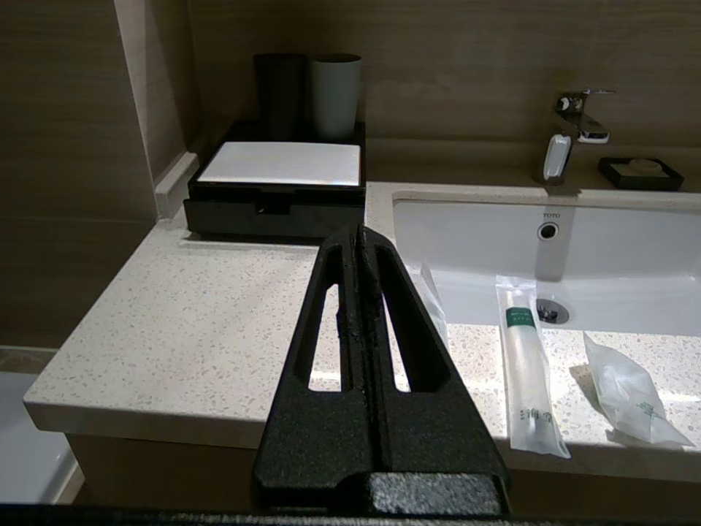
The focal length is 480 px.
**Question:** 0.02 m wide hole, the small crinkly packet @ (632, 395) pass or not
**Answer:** No.

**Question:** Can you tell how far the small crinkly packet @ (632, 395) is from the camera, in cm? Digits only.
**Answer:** 35.1

